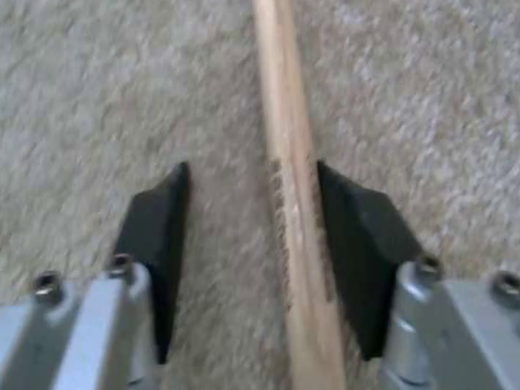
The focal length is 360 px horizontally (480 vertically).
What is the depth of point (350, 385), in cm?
11.3
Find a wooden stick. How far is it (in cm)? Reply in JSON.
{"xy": [314, 332], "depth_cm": 10.1}
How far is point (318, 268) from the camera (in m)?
0.106
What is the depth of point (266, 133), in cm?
11.9
